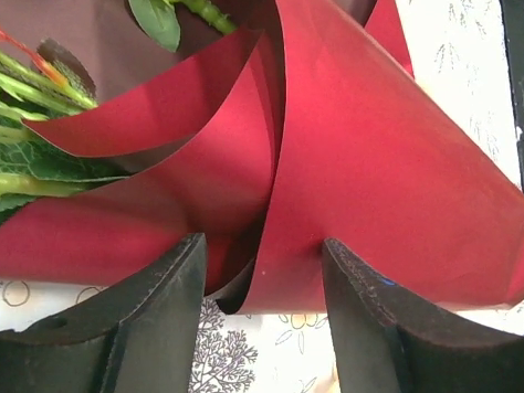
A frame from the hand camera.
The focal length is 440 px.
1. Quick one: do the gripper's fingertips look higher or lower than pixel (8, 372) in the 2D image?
Higher.
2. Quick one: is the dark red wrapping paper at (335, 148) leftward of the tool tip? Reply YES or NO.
NO.
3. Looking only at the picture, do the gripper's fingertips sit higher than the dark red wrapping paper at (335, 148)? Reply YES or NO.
NO.
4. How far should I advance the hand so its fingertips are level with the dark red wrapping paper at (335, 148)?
Approx. 0.8in.
